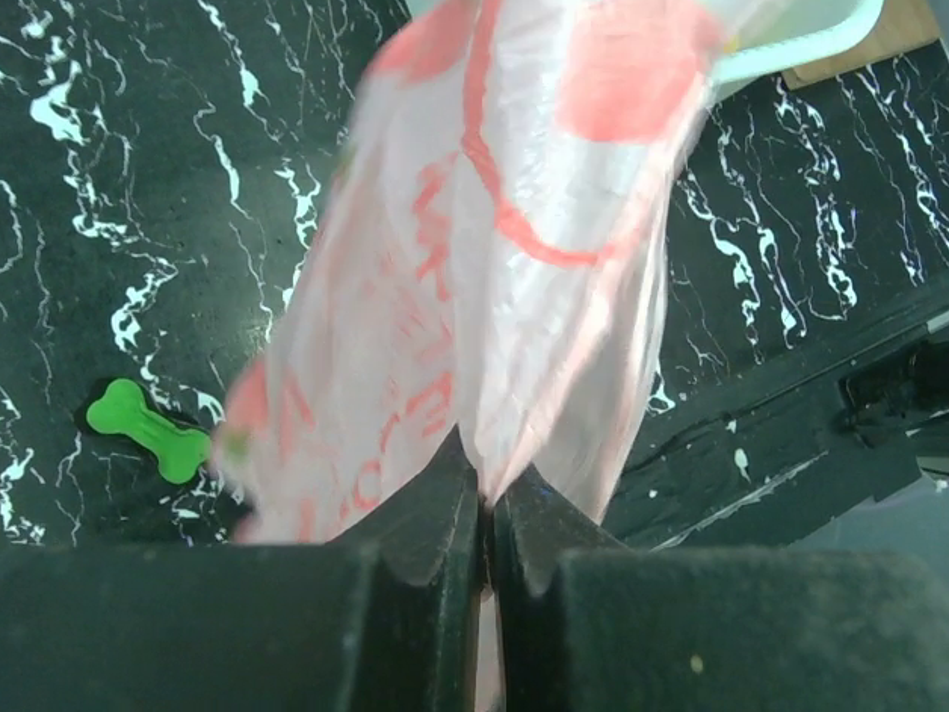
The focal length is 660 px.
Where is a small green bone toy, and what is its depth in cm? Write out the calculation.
Pixel: (121, 416)
Edge pixels: (101, 397), (198, 466)
Size in the image = √((198 − 101)² + (466 − 397)²) = 119 px
Real size ≈ 7.2 cm
Distance = focal length × real size / size in the image = 660 × 7.2 / 119 = 39.9 cm
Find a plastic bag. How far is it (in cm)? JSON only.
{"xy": [547, 179], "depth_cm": 12.3}
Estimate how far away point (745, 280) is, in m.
0.58
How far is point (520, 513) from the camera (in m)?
0.09
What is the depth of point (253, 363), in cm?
44.5
